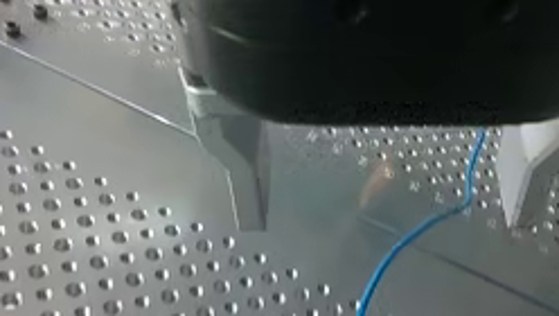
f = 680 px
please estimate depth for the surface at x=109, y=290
34.7 centimetres
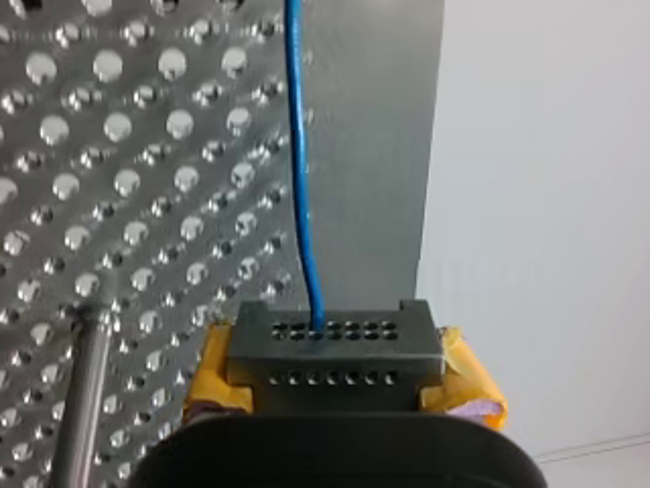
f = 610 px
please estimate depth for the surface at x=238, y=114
21.2 centimetres
